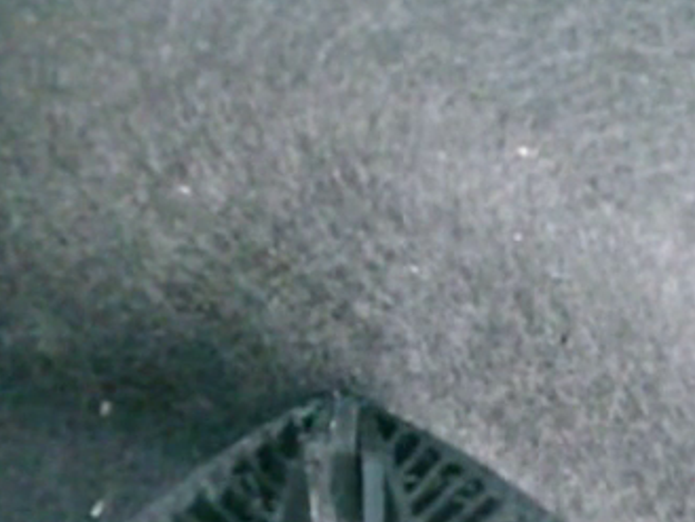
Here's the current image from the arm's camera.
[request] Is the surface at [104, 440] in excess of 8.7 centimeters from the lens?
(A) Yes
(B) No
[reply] (A)
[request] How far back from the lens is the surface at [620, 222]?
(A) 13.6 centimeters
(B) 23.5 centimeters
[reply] (A)
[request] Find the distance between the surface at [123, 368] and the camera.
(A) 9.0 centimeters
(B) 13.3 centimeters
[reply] (B)
